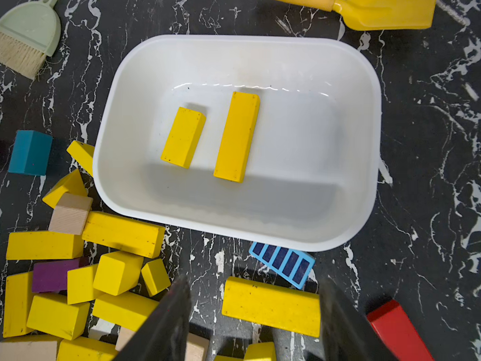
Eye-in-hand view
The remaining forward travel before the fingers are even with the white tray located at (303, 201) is 13cm.
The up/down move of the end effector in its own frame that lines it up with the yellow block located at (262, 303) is 12cm down.
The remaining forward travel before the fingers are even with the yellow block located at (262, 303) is 7cm.
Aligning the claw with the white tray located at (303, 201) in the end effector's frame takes 5cm right and 5cm down.
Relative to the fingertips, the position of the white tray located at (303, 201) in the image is higher.
